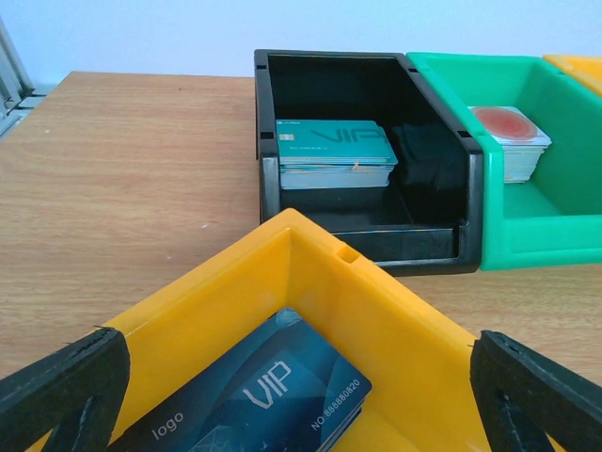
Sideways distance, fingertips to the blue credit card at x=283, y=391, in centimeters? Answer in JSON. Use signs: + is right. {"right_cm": -0.7}
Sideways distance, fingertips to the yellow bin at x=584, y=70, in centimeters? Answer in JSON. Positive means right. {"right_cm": 22.8}
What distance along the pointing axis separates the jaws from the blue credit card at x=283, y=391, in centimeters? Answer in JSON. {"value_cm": 3.2}
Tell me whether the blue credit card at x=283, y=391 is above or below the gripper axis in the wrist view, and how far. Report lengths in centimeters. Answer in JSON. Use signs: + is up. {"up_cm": -5.3}
